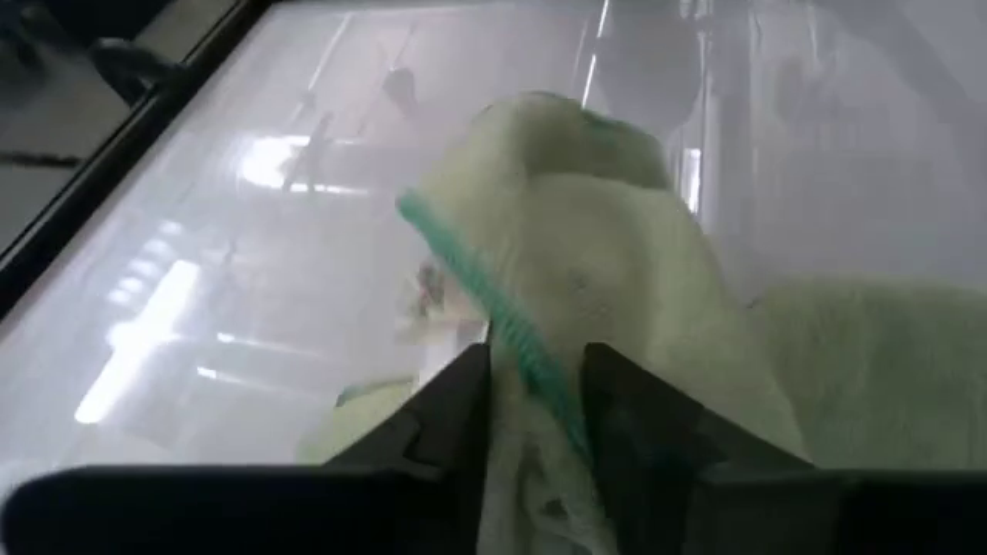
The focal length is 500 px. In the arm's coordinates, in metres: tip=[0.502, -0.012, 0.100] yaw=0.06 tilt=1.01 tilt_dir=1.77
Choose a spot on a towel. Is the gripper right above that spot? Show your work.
Towel: pixel (586, 293)
Going straight down, the gripper lands at: (543, 369)
Error right in the image: about 0.012 m
Error up in the image: about 0.016 m
Image right, in the arm's axes = (cos(yaw), sin(yaw)) = (cos(0.06), sin(0.06)) = (0.998, 0.060)
Image up, in the arm's axes = (-sin(yaw), cos(yaw)) = (-0.060, 0.998)
Move = error right * image right + error up * image up = 0.012 * (0.998, 0.060) + 0.016 * (-0.060, 0.998) = (0.011, 0.017) m
Target = tip + move = (0.502, -0.012) + (0.011, 0.017) = (0.513, 0.005) m
Length of the move = sqrt(0.011^2 + 0.017^2) = 0.02025 m
Lined up (within 0.02 m)? 0.02025 >= 0.02, so no
